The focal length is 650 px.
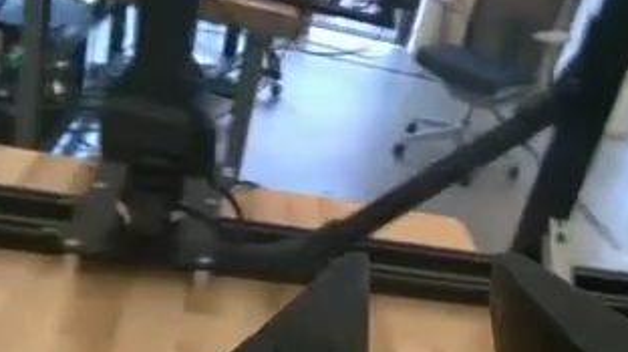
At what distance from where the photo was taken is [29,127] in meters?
2.045

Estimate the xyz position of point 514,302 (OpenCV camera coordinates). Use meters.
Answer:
(0.028, 0.018, 0.090)

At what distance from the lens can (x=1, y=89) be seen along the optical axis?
236.5cm

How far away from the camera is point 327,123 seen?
3.478 metres

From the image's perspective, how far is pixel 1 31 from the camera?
2.299 m

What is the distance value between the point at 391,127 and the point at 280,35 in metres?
1.904

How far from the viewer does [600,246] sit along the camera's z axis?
2.823 m

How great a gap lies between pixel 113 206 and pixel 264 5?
4.264 feet

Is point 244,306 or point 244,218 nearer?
point 244,306

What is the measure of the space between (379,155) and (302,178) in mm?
548

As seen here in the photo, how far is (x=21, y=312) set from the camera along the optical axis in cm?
51.2

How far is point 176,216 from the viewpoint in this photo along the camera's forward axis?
0.589 m

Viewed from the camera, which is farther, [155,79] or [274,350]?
[155,79]

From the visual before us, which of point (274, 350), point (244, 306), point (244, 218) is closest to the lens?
point (274, 350)

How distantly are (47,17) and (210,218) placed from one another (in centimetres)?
149.6

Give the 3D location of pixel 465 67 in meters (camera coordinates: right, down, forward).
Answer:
(0.734, -0.523, 3.069)

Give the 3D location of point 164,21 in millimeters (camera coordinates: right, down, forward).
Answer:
(-107, -113, 484)

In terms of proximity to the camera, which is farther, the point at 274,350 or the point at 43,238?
the point at 43,238

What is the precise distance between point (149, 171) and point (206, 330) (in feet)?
0.456

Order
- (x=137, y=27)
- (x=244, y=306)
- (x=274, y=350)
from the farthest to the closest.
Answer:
(x=244, y=306) > (x=137, y=27) > (x=274, y=350)

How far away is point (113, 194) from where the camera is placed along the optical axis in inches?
24.05

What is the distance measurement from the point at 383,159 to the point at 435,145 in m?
0.479

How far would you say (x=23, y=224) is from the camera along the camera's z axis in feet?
1.928
